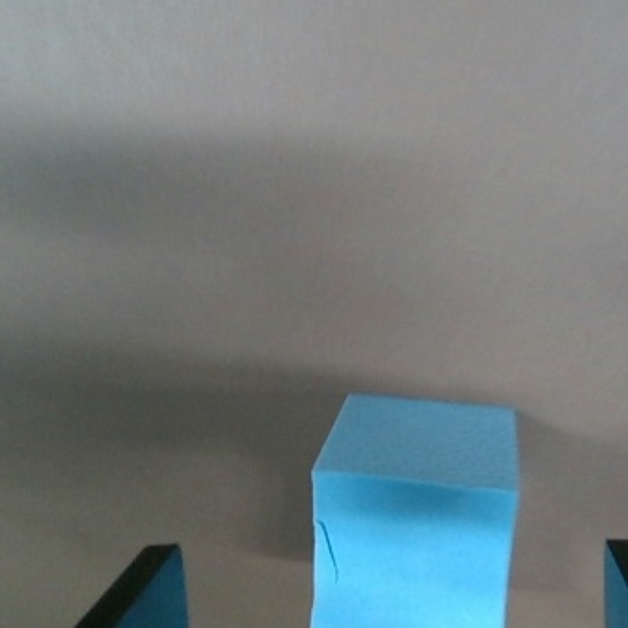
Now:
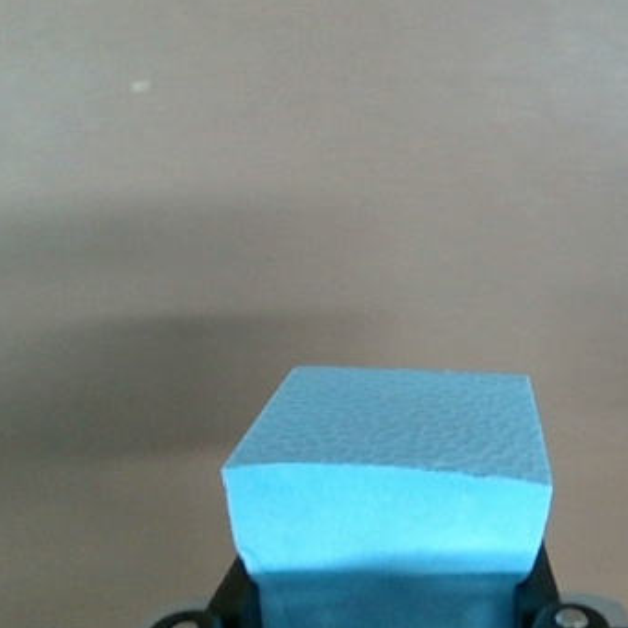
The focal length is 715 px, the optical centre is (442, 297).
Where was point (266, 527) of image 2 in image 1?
moved
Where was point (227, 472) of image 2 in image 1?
moved
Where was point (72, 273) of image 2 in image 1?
[358, 208]
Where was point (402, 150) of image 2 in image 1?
out of view
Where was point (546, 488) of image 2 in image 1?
moved
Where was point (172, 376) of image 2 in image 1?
[460, 384]
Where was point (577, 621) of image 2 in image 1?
on the gripper
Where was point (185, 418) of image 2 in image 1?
hidden
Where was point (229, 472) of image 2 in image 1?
moved
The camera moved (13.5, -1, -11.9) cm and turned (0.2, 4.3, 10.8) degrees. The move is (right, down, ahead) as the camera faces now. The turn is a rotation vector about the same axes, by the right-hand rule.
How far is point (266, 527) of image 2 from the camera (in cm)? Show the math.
In image 1: it moved, so can't triangulate
Estimated depth ~ 12.3 cm
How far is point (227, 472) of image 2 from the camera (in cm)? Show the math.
In image 1: it moved, so can't triangulate
Estimated depth ~ 12.2 cm
